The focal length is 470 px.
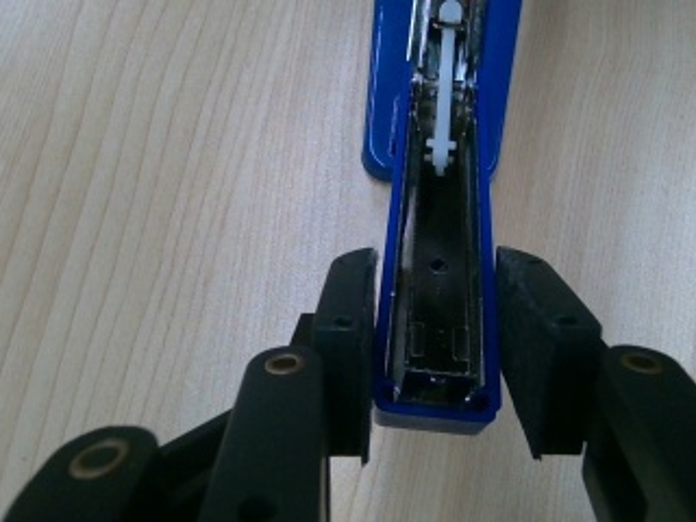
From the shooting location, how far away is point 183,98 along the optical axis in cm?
18.7

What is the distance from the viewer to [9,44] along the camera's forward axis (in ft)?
0.648

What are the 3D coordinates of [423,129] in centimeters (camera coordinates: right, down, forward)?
(2.1, -3.6, 12.7)

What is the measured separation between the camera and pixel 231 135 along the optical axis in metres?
0.183

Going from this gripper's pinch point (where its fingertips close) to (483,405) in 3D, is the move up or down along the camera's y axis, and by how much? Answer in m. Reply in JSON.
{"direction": "down", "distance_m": 0.018}

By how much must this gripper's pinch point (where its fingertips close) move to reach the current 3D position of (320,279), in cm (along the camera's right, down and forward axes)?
(-2.9, -0.1, 5.9)

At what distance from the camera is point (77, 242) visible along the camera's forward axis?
0.595ft

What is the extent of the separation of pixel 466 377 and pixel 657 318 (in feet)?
0.386

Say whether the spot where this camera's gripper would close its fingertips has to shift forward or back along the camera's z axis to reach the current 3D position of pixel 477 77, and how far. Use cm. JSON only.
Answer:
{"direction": "forward", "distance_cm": 2.9}

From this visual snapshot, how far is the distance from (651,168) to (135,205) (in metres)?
0.193

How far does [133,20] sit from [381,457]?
192 mm

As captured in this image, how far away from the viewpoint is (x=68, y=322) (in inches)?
6.95

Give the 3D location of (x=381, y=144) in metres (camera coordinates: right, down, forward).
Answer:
(0.012, -0.041, 0.166)

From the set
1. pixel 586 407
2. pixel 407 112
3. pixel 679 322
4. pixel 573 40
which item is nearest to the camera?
pixel 586 407

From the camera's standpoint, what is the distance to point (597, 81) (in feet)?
0.571

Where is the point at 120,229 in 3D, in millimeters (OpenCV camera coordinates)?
(-83, -12, 181)

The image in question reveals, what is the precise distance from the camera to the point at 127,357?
17.3cm

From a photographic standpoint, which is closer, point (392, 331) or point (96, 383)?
point (392, 331)

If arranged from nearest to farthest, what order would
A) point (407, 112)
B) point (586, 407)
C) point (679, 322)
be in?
point (586, 407)
point (407, 112)
point (679, 322)

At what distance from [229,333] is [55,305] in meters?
0.064

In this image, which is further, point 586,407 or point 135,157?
point 135,157

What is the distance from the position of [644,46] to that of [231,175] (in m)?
0.168

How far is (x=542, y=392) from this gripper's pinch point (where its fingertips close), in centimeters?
4.2

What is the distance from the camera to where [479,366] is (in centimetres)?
8.3

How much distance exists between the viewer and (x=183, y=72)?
0.189 m

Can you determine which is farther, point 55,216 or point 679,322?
point 55,216

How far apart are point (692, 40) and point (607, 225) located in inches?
3.32
